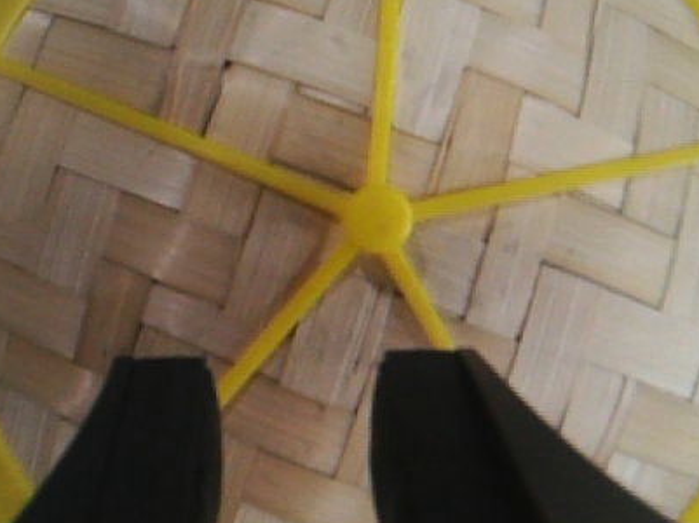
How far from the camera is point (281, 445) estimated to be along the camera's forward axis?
0.621ft

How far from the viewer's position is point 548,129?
0.195 m

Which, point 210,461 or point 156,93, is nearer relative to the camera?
point 210,461

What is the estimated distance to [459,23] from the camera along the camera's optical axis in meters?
0.196

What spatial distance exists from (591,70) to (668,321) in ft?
0.194

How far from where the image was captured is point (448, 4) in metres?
0.196

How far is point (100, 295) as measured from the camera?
19.0 cm

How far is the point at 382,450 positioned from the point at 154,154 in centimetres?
10.6

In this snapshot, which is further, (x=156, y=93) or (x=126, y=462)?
(x=156, y=93)

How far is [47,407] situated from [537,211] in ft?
0.387

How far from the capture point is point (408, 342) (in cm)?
18.8

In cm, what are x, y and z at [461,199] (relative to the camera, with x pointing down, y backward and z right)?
(-1.4, -18.9, 2.4)

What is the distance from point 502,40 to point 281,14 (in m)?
0.051

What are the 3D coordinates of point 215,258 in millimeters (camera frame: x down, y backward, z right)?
(-1, -186, -29)

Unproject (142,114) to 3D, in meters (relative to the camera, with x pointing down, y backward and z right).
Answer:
(-0.033, -0.189, -0.047)

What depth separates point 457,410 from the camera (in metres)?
0.104

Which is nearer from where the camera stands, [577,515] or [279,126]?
[577,515]

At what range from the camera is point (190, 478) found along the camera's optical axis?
0.088 m

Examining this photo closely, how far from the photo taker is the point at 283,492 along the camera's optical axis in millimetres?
191
